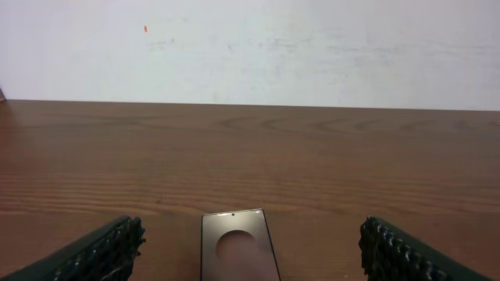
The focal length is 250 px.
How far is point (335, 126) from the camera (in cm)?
53.3
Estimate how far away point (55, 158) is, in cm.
40.2
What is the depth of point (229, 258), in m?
0.264
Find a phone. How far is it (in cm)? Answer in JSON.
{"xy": [238, 260], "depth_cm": 26.3}
